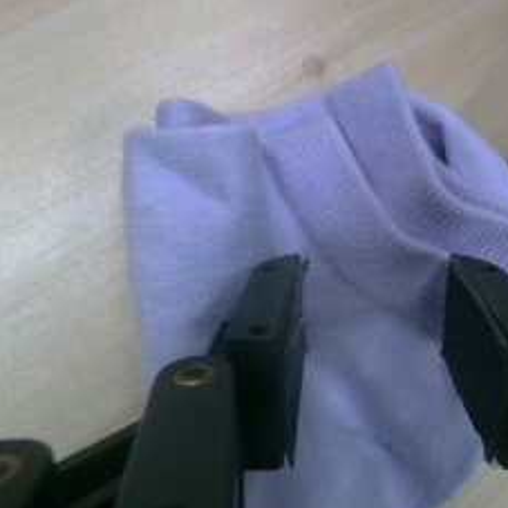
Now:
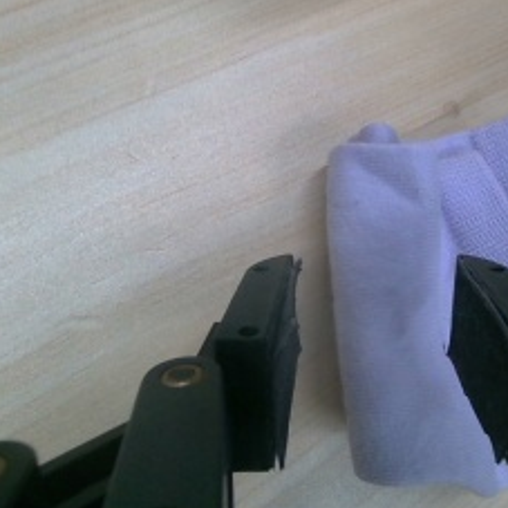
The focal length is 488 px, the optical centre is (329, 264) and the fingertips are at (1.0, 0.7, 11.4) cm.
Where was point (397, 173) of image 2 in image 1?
[196, 166]
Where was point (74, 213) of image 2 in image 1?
out of view
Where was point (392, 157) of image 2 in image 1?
[187, 146]
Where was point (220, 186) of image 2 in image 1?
out of view
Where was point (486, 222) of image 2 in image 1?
[339, 211]
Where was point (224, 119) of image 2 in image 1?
out of view
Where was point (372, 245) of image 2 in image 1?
[170, 262]
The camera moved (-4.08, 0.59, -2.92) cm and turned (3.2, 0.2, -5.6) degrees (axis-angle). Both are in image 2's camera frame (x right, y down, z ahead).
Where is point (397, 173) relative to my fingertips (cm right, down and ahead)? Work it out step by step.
Same point in image 1: (196, 166)
Lens distortion: small
Without the rotation = (196, 166) rotated by (-3.2, -0.2, 5.6) degrees = (204, 182)
Shift in x = 204 - 397 = -193 px
Pixels from centre = 204 - 329 = -125 px
Depth = (focal length × move right - pixels from centre × move ahead) / shift = (488 × (-4.08) - (-125) × (-2.92)) / (-193) = (-1991.04 - 365) / (-193) = -2356.04 / (-193) = 12.2 cm
Right of the camera = (x - centre x) × depth / focal length = (397 - 329) × 12.2 / 488 = 1.7 cm
Down from the camera = (y - centre y) × depth / focal length = (173 - 264) × 12.2 / 488 = -2.3 cm
Offset = (right, down, depth) - fingertips = (1.7, -2.3, 12.2) - (1.0, 0.7, 11.4) = (0.7, -3.0, 0.8) cm
If I closed now, would that point be between the fingertips? no
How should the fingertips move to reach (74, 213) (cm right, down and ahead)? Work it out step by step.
Same point in image 1: out of view, so can't triangulate
Depth ≈ 12.2 cm
Right of the camera = (x - centre x) × depth / focal length = (74 - 329) × 12.2 / 488 = -6.4 cm
Down from the camera = (y - centre y) × depth / focal length = (213 - 264) × 12.2 / 488 = -1.3 cm
Offset = (right, down, depth) - fingertips = (-6.4, -1.3, 12.2) - (1.0, 0.7, 11.4) = (-7.4, -2.0, 0.8) cm
If I closed now, would that point be between the fingertips? no
